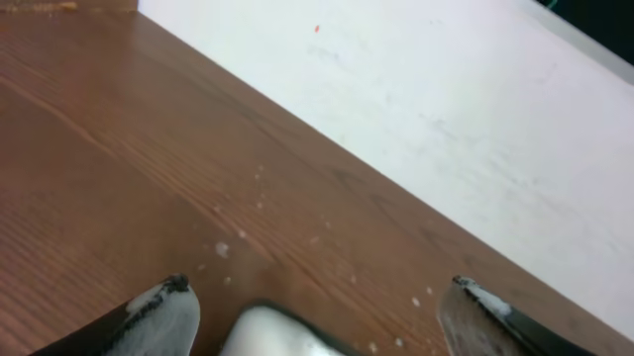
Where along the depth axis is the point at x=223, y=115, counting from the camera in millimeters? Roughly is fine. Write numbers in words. Five hundred twenty-four millimetres
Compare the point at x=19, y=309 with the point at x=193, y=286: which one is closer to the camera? The point at x=19, y=309
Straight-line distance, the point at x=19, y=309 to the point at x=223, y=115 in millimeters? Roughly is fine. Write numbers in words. Three hundred sixty-two millimetres
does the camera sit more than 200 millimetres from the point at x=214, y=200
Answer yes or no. Yes
